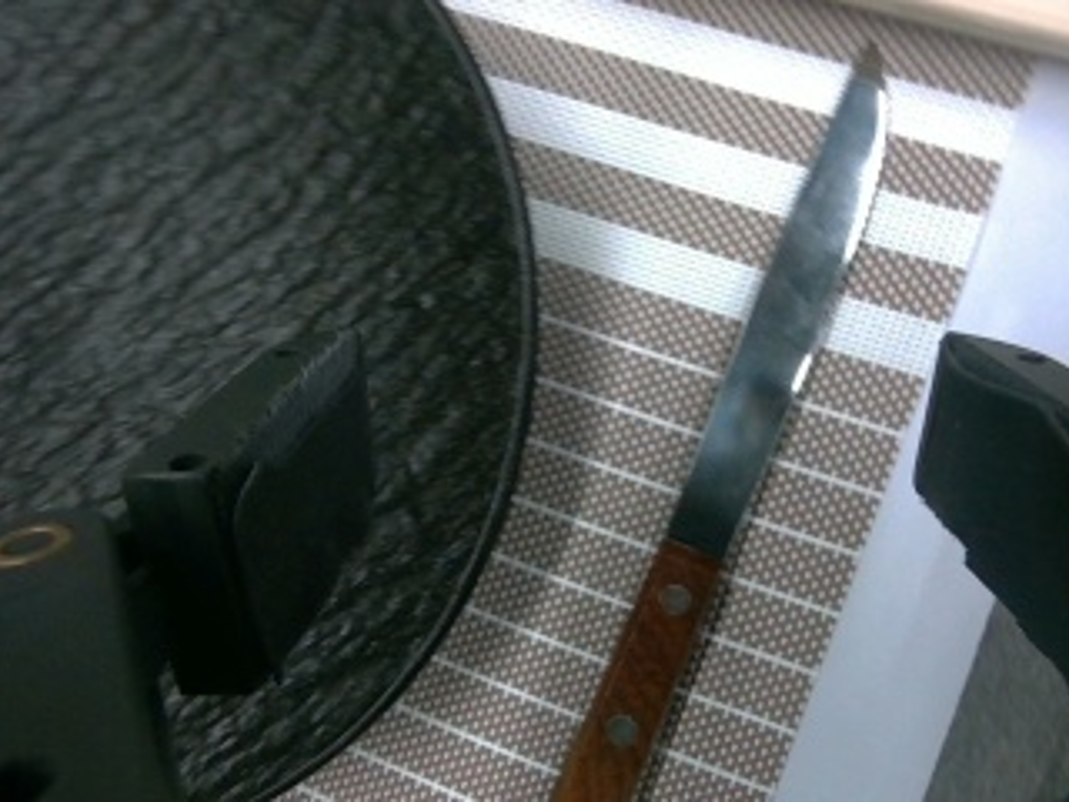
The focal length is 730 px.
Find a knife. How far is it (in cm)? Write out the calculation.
Position in the image: (729, 452)
Opposite edges: (710, 421), (772, 446)
Size in the image = √((772 - 710)² + (446 - 421)²) = 67 px
Physical size ≈ 1.3 cm
Depth = focal length · physical size / size in the image = 730 · 1.3 / 67 = 14.2 cm
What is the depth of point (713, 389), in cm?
14.7
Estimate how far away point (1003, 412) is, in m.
0.088
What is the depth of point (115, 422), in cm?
15.8
